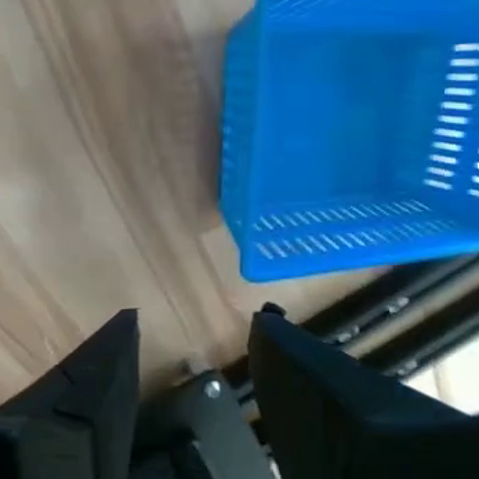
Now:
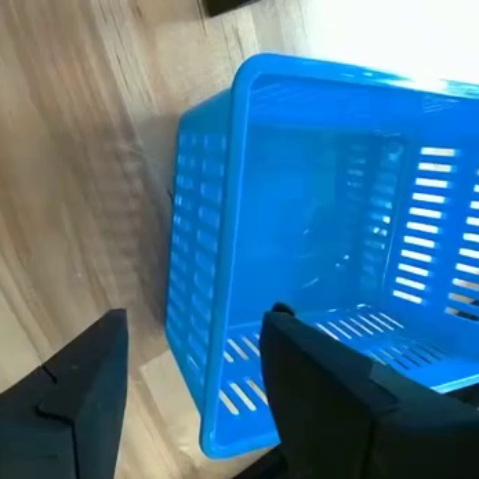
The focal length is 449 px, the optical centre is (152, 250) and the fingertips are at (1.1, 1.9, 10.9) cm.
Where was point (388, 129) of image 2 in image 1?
[420, 29]
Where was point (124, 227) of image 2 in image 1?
[186, 122]
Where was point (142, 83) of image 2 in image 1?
[197, 1]
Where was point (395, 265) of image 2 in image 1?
[426, 156]
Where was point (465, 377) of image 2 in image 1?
[475, 243]
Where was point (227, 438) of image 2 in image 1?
[262, 270]
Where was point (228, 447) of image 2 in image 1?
[263, 274]
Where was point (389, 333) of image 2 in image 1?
[417, 214]
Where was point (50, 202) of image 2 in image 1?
[129, 103]
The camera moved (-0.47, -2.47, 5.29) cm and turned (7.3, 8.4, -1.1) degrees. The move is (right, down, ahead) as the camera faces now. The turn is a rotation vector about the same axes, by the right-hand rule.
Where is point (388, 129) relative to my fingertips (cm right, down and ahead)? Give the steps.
Match in image 1: (420, 29)
Lens distortion: small
Without the rotation = (420, 29) rotated by (-7.3, -8.4, 1.1) degrees = (330, 113)
Parallax in x = 330 − 388 = -58 px
Pixels from centre = 330 − 152 = 178 px
Depth = (focal length × move right − pixels from centre × move ahead) ÷ parallax = (449 × (-0.47) − 178 × 5.29) ÷ (-58) = (-211.03 − 941.62) ÷ (-58) = -1152.65 ÷ (-58) = 19.9 cm
Right of the camera = (x − centre x) × depth ÷ focal length = (388 − 152) × 19.9 ÷ 449 = 10.5 cm
Down from the camera = (y − centre y) × depth ÷ focal length = (129 − 250) × 19.9 ÷ 449 = -5.4 cm
Offset = (right, down, depth) − fingertips = (10.5, -5.4, 19.9) − (1.1, 1.9, 10.9) = (9.4, -7.3, 9.0) cm
Between the fingers? no
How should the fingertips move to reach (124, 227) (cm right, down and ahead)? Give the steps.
Match in image 1: (186, 122)
Lens distortion: small
Without the rotation = (186, 122) rotated by (-7.3, -8.4, 1.1) degrees = (122, 182)
Parallax in y = 182 − 227 = -45 px
Pixels from centre = 182 − 250 = -68 px
Depth = (focal length × move down − pixels from centre × move ahead) ÷ parallax = (449 × (-2.47) − (-68) × 5.29) ÷ (-45) = (-1109.03 − (-359.72)) ÷ (-45) = -749.31 ÷ (-45) = 16.7 cm
Right of the camera = (x − centre x) × depth ÷ focal length = (124 − 152) × 16.7 ÷ 449 = -1.0 cm
Down from the camera = (y − centre y) × depth ÷ focal length = (227 − 250) × 16.7 ÷ 449 = -0.9 cm
Offset = (right, down, depth) − fingertips = (-1.0, -0.9, 16.7) − (1.1, 1.9, 10.9) = (-2.1, -2.8, 5.8) cm
Between the fingers? no
